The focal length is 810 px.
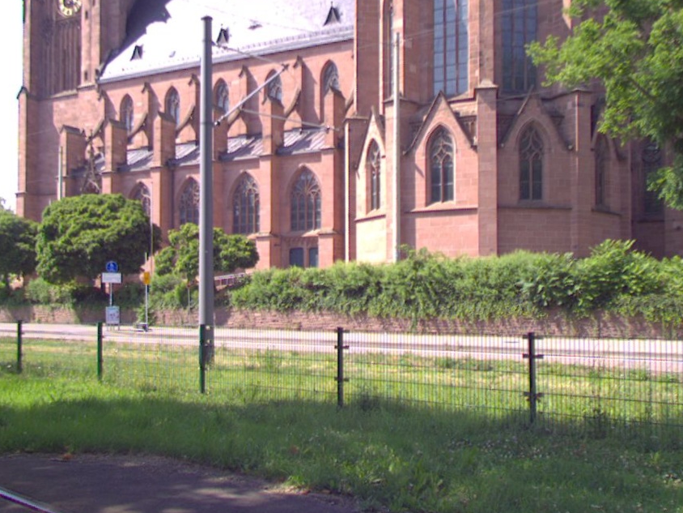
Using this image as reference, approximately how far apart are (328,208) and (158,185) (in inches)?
593

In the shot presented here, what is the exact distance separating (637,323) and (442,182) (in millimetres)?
14611

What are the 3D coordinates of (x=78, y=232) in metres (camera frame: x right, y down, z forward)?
(-15.87, -1.41, 47.86)

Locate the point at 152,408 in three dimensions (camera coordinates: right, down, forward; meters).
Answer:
(-2.48, 1.94, 10.41)

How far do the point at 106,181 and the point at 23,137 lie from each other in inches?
670

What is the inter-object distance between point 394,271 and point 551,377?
760 inches

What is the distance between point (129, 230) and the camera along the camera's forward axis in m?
47.6

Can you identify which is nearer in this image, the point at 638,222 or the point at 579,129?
the point at 579,129

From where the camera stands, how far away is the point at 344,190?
2206 inches

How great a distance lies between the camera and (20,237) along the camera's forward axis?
56608mm

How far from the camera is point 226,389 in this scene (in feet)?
43.7

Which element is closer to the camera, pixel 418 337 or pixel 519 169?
pixel 418 337

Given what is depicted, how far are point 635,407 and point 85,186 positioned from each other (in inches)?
2405

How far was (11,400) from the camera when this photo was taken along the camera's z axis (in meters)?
11.6

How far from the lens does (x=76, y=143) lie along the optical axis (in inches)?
2668

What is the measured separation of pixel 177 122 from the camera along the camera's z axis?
67599 mm

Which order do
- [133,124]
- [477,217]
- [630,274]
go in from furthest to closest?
[133,124], [477,217], [630,274]

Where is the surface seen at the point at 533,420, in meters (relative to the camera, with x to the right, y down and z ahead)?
(2.06, 1.72, 8.81)

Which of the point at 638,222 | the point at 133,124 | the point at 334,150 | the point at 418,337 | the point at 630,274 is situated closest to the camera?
the point at 630,274

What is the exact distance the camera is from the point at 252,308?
41.0m

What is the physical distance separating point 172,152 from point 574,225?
34368 mm

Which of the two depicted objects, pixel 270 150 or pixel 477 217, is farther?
pixel 270 150

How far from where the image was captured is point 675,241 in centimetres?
4594
